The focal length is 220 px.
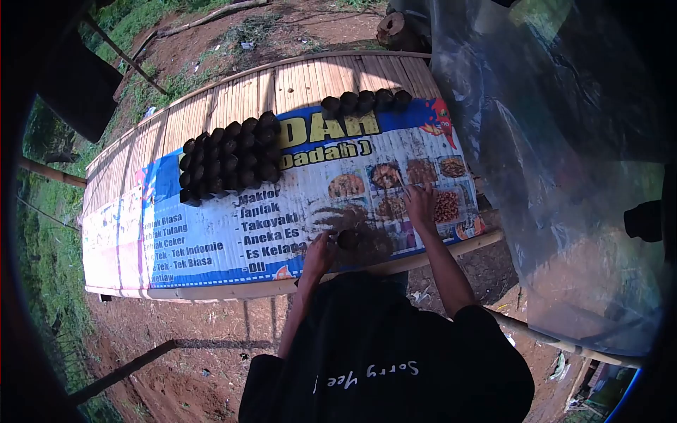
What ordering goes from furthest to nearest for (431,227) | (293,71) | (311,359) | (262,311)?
(262,311) → (293,71) → (431,227) → (311,359)

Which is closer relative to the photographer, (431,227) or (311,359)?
(311,359)

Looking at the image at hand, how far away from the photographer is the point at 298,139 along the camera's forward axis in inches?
27.01

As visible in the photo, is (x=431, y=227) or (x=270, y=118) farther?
(x=270, y=118)

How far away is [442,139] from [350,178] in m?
0.383

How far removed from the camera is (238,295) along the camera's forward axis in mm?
629

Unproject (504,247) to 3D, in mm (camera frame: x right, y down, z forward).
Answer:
(1370, 298, 1494)

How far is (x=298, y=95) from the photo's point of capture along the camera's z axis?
707 millimetres

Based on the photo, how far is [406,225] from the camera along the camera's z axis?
0.679 meters

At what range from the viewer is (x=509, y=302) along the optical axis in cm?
148.6

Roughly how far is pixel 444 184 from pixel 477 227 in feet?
0.666

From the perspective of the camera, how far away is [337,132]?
0.695 metres

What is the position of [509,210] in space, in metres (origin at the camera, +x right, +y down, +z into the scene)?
(0.775, -0.013, 0.820)

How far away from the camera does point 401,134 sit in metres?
0.708

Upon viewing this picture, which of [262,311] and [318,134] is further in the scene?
[262,311]

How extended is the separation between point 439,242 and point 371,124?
0.458m

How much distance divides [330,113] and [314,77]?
0.688ft

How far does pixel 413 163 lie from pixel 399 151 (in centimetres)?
6.1

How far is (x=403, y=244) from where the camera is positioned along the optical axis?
26.25 inches

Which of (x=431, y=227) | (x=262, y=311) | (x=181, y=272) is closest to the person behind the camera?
(x=431, y=227)

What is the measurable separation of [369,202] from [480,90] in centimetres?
72.0

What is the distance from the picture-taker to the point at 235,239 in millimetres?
648

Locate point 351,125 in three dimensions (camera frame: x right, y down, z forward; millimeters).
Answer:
(15, -299, 700)
